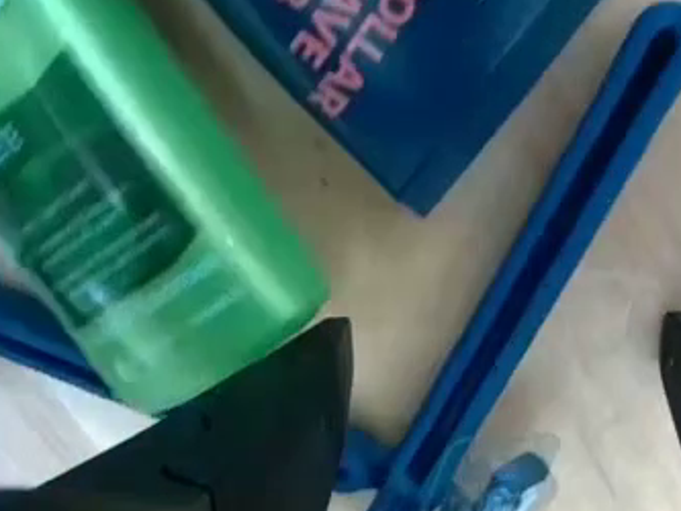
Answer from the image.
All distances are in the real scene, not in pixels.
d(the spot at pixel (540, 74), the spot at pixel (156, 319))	6.1 cm
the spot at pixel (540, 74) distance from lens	8.4 cm
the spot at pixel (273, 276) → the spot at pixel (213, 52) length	3.9 cm
